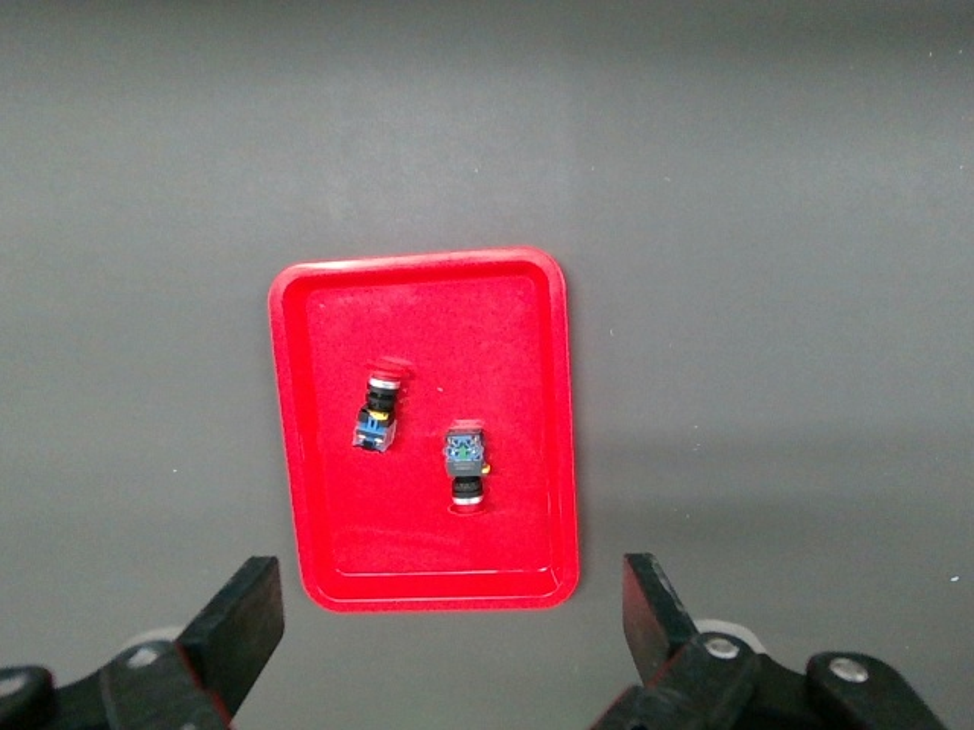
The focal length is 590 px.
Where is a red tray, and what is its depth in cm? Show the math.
Position in the image: (475, 320)
Endpoints: (415, 256), (435, 609)
Apparent size = √((435 - 415)² + (609 - 256)²) = 354 px
Actual size ≈ 33.4 cm
Distance = focal length · actual size / apparent size = 590 · 33.4 / 354 = 55.7 cm
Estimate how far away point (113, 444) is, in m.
0.591
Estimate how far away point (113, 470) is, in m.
0.595
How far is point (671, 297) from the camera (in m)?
0.529
